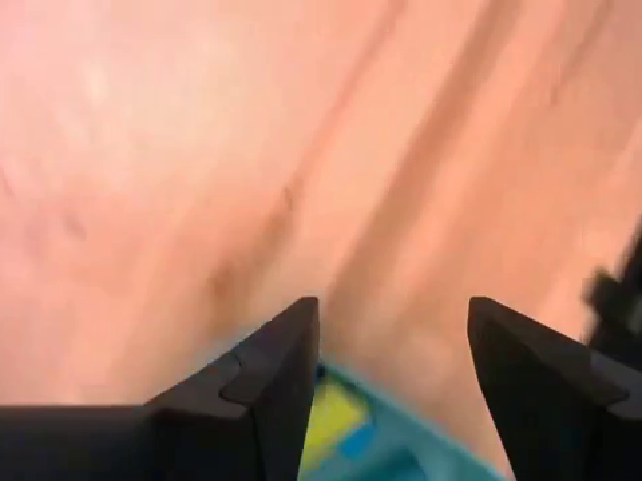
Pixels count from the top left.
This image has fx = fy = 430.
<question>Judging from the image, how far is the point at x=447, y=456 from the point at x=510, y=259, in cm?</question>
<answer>about 13.2 cm</answer>
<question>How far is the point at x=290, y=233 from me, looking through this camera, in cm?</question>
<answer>about 23.5 cm</answer>
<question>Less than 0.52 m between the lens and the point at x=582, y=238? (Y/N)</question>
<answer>Y</answer>
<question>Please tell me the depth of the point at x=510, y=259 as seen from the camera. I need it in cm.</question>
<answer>about 27.2 cm</answer>
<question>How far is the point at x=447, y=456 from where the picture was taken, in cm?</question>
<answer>about 26.8 cm</answer>
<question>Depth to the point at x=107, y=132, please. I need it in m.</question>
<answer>about 0.208 m</answer>
